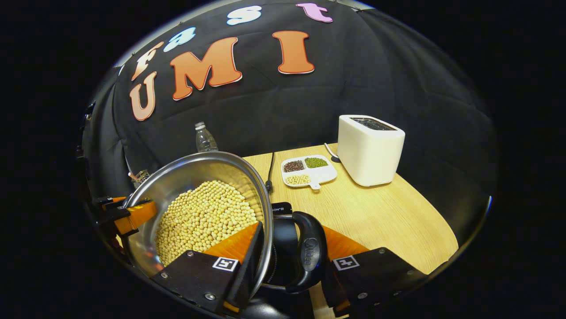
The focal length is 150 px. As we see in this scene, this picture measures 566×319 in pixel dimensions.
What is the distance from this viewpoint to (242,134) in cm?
60.9

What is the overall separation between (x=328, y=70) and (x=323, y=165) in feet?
1.547

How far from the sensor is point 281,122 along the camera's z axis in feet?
1.951

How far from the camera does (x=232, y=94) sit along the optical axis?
1.652 feet

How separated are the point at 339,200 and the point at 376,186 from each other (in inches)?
4.49

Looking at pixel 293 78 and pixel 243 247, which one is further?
pixel 293 78

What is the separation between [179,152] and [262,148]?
1.532ft

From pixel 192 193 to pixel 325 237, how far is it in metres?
0.231

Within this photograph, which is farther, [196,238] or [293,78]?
[293,78]

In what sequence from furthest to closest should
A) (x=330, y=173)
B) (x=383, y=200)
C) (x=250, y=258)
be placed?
(x=330, y=173), (x=383, y=200), (x=250, y=258)

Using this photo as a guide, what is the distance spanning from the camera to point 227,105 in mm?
527

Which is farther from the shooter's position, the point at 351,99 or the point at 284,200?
the point at 351,99

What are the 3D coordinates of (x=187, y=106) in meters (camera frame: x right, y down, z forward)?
(-0.451, -0.296, 0.490)

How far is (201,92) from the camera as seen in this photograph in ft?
1.536

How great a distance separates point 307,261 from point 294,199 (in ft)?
0.808

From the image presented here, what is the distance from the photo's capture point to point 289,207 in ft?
0.786

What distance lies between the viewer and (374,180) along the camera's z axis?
0.926 feet

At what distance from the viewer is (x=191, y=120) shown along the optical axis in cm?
53.2

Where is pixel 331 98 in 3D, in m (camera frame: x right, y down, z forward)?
(0.211, -0.327, 0.539)

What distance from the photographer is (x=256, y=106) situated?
548 mm

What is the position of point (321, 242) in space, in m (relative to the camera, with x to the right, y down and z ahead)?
(0.028, 0.066, 0.086)

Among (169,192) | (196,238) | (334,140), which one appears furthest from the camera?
(334,140)

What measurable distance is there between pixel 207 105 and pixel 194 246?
1.995 ft
